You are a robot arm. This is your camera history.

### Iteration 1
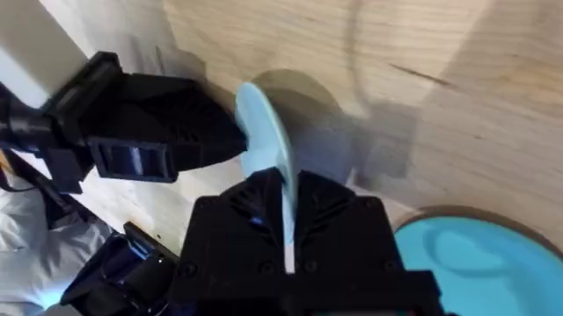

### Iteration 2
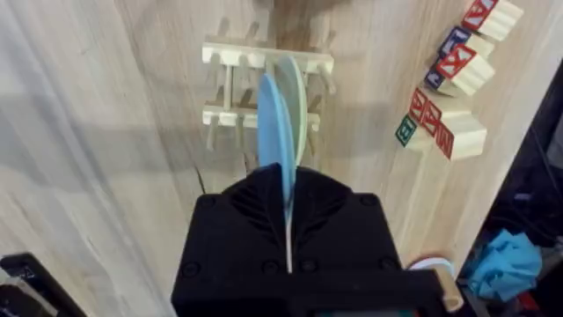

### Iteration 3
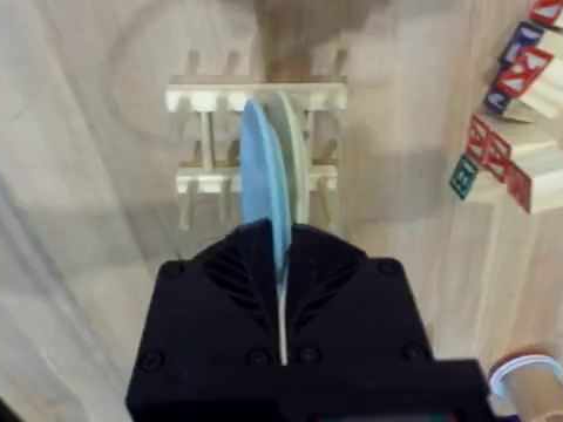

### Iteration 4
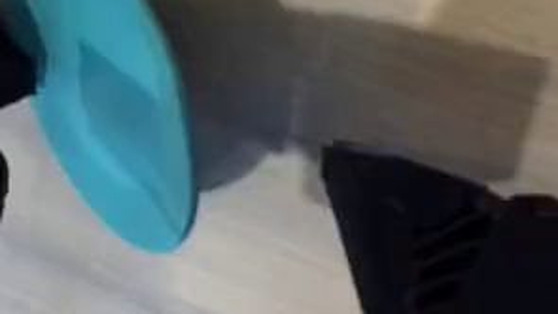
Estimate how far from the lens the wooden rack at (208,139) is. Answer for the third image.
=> 321 mm.
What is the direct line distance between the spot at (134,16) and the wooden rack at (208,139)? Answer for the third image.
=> 95 mm.
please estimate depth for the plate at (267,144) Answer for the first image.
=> 218 mm.
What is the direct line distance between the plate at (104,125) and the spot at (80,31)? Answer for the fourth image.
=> 34 mm.
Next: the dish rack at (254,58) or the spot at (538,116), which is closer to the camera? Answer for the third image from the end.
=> The dish rack at (254,58).
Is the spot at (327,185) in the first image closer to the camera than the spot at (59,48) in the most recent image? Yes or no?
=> Yes.
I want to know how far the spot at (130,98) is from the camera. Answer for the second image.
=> 334 mm.
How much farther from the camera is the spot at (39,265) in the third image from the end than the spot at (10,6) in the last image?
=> 225 mm.
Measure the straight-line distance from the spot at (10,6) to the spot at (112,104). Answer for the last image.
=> 60 mm.
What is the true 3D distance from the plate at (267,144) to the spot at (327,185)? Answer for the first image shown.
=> 67 mm.
